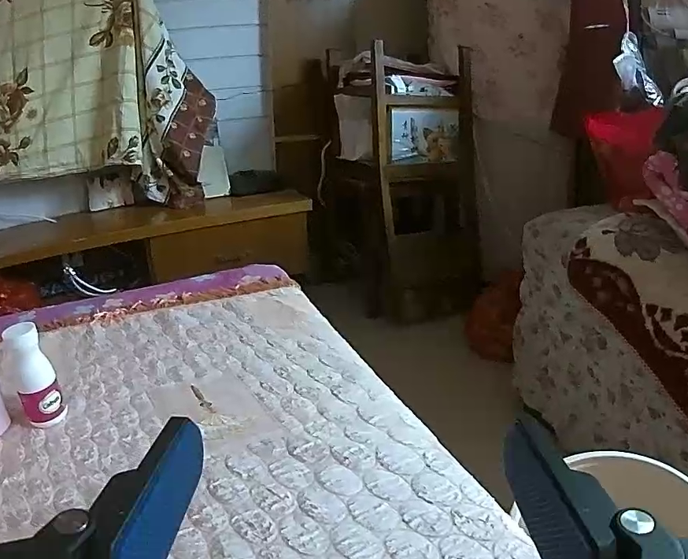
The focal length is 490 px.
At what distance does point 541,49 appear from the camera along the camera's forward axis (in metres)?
1.459

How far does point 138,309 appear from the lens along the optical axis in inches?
27.58

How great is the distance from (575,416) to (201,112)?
1.417 metres

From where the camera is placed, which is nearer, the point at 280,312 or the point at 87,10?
the point at 280,312

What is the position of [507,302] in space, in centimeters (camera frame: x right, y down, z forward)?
(47.7, 6.6, 135.7)

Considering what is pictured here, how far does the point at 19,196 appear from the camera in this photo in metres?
1.412

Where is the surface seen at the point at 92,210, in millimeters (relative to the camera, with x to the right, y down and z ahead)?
(-890, -250, 1539)

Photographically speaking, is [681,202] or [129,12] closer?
[681,202]

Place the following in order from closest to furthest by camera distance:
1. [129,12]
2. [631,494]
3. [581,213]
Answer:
[631,494], [581,213], [129,12]

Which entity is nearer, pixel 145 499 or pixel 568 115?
pixel 145 499

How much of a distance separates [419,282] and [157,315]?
1.008 metres

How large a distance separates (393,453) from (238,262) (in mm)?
1210

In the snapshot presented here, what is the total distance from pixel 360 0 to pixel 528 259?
52.59 inches

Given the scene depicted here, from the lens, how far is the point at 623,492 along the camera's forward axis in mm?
466

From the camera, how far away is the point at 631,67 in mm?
1074

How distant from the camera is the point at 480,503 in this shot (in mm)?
340

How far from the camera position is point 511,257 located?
5.481ft

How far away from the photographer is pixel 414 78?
144.5 centimetres

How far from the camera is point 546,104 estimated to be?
1.522 meters

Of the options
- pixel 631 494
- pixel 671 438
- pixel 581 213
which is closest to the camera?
pixel 631 494

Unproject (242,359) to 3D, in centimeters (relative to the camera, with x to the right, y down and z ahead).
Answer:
(-12.0, 9.4, 56.1)

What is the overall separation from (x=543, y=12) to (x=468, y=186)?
701mm

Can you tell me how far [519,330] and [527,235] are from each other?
0.764 feet
